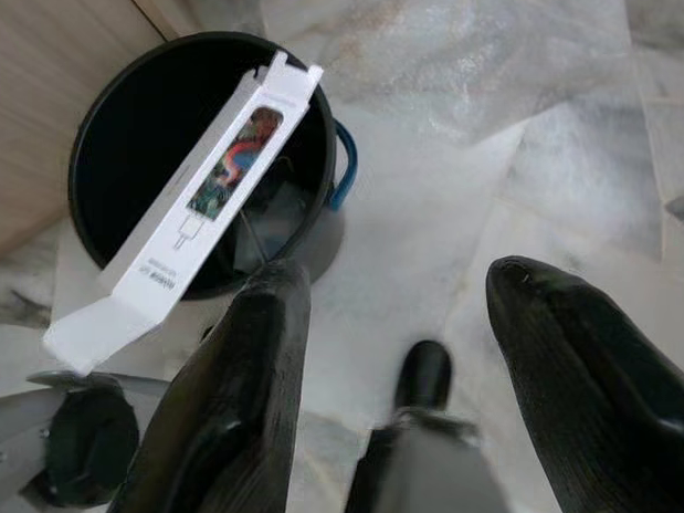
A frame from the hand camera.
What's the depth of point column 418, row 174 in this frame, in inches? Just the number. 27.9
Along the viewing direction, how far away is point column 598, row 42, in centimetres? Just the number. 69.4
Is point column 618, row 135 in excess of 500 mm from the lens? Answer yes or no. yes
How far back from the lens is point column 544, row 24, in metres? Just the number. 0.707
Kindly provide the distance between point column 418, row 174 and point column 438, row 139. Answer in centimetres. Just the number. 6.4
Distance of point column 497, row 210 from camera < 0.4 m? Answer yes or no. no
